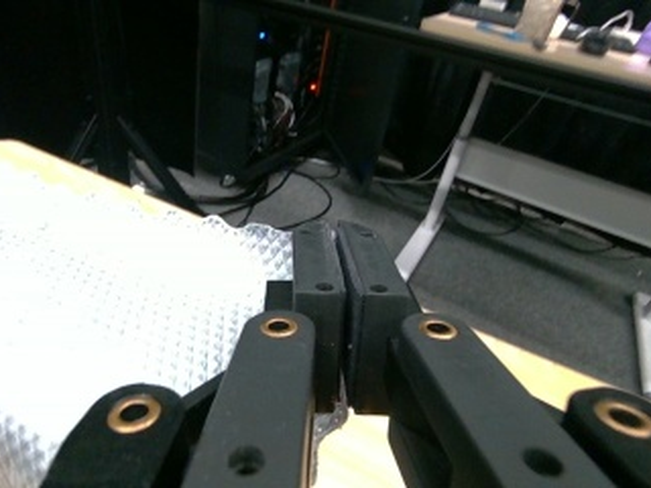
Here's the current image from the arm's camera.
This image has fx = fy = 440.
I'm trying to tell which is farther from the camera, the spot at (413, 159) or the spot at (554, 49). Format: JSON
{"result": "spot at (413, 159)"}

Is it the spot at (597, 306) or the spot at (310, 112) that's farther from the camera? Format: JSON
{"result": "spot at (310, 112)"}

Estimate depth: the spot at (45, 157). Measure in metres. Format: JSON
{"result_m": 0.51}

